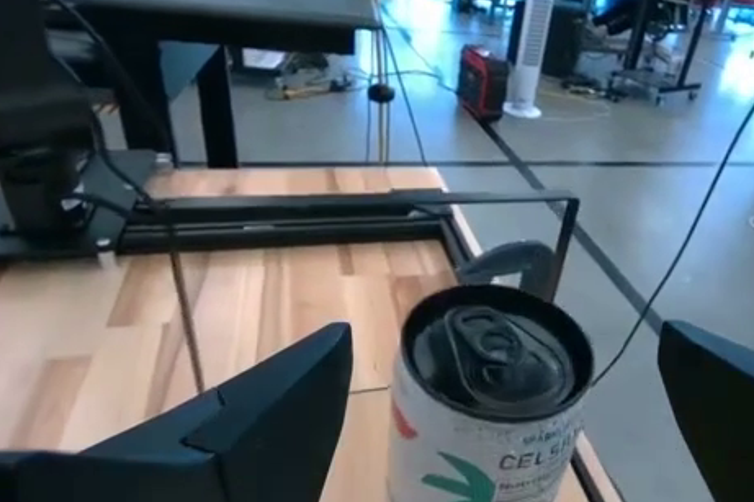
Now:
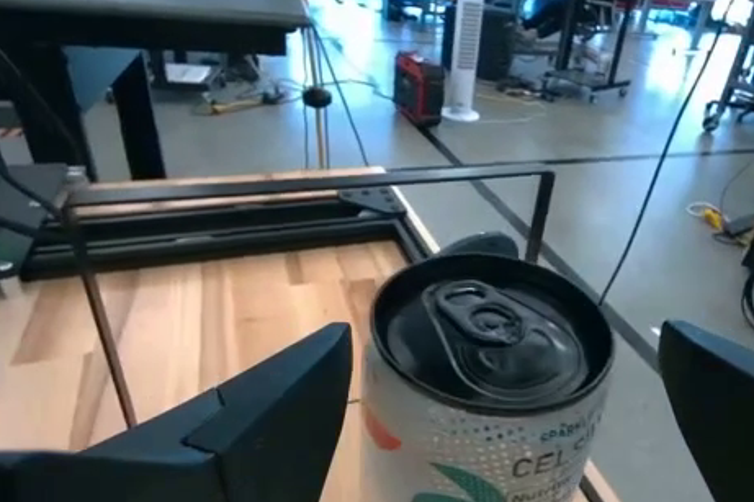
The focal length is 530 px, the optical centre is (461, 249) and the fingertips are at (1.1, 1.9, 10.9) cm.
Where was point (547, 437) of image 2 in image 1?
[528, 441]
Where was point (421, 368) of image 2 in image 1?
[436, 378]
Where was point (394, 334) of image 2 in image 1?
[418, 348]
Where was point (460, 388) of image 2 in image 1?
[464, 396]
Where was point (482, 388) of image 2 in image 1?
[480, 398]
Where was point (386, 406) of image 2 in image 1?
[408, 404]
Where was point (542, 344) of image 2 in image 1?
[535, 365]
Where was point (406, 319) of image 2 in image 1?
[429, 336]
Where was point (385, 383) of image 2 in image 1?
[407, 386]
